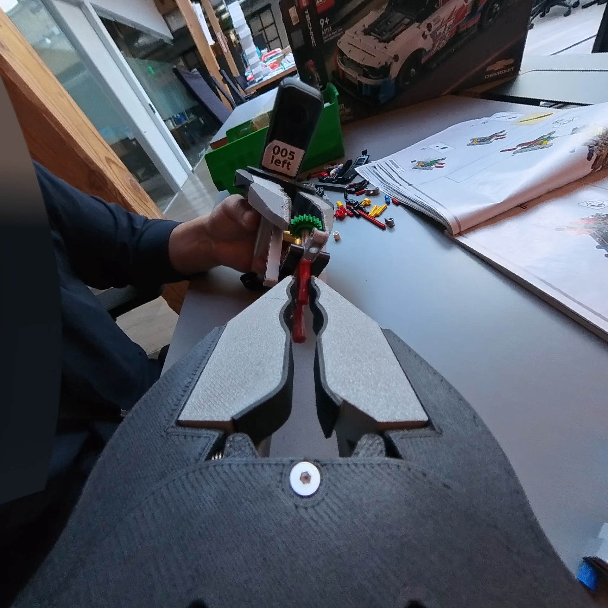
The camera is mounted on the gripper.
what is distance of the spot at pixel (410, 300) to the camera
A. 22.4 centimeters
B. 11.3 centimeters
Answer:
A.
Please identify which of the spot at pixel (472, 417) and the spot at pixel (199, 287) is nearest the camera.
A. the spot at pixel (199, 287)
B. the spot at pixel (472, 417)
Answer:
B.
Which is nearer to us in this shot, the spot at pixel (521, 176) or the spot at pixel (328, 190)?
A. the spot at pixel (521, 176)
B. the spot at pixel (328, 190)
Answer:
A.
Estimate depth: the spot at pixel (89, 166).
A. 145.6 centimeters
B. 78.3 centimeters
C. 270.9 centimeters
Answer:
B.
